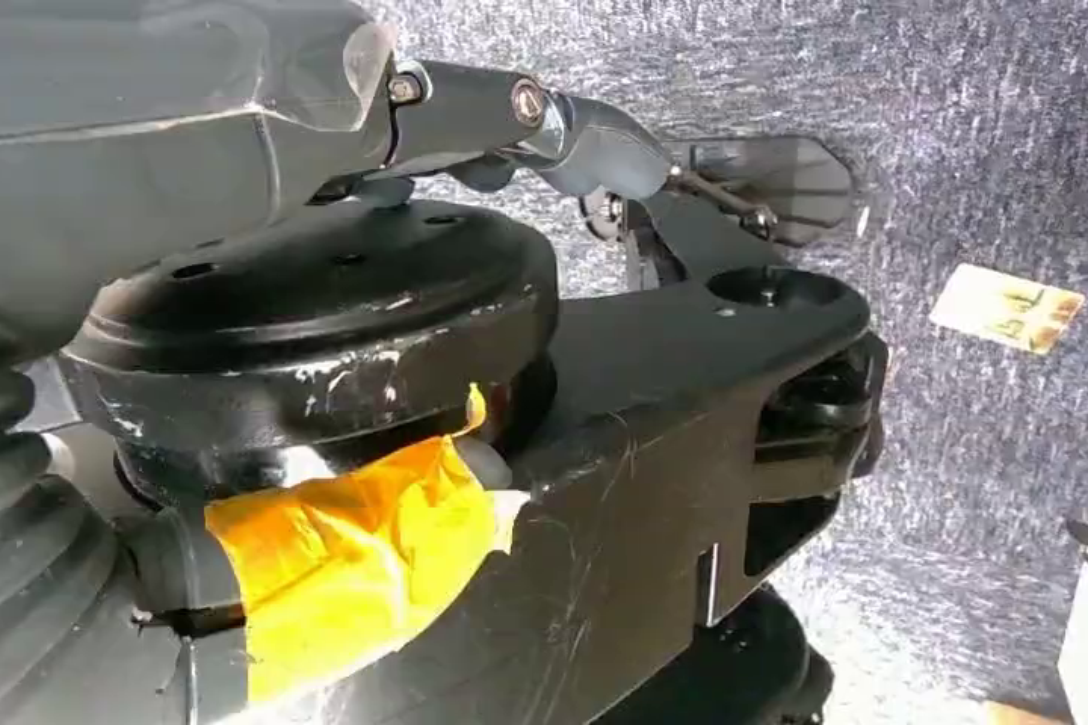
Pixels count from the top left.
* **the small pale yellowish slip at (x=1005, y=307) distance to camera:** 56.0 centimetres
* **width (the small pale yellowish slip at (x=1005, y=307)):** 5.8 centimetres
